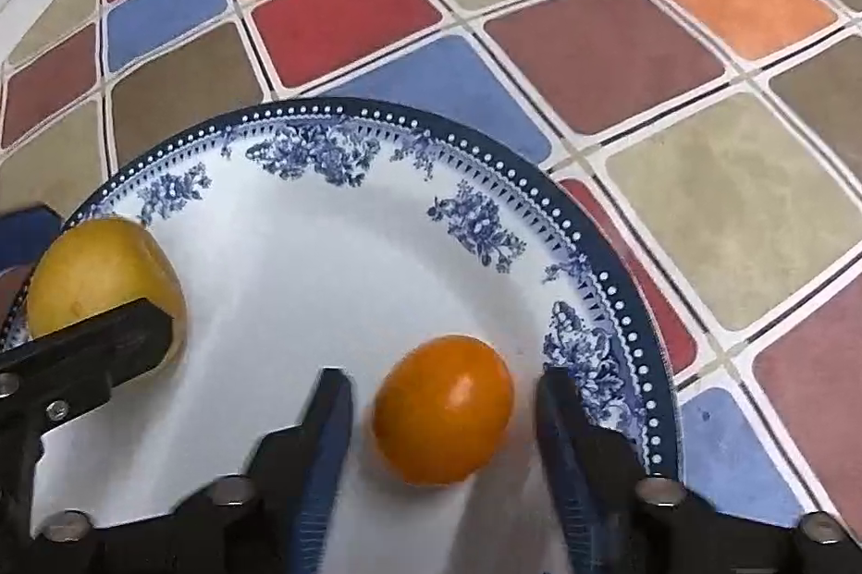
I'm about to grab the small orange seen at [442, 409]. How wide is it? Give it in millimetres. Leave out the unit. 33
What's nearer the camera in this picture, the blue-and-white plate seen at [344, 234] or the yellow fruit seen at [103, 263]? yellow fruit
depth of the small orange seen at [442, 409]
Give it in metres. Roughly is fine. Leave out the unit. 0.11
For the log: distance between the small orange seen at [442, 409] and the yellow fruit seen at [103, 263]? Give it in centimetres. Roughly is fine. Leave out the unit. 9
